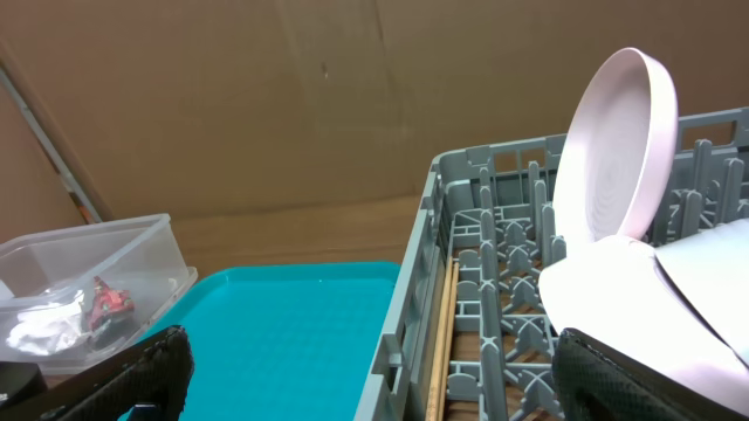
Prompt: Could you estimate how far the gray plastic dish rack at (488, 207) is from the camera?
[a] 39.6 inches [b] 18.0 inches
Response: b

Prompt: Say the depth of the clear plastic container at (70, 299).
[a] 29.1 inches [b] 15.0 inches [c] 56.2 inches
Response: b

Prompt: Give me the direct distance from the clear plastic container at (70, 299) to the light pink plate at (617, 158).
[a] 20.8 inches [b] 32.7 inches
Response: a

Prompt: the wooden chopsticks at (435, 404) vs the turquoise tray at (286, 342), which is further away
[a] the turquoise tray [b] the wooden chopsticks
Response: a

